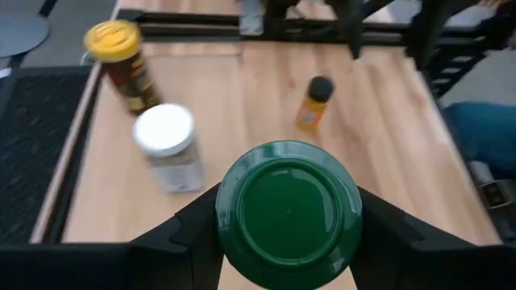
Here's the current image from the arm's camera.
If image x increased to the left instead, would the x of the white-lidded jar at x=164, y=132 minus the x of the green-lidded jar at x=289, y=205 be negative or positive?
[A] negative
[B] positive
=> B
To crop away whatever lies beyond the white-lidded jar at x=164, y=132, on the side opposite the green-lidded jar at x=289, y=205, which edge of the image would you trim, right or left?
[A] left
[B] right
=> A
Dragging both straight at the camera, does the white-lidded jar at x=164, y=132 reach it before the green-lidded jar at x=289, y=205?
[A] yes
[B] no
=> B
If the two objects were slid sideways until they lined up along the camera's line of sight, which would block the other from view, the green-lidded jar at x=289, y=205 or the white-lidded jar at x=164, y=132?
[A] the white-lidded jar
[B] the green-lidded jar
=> B
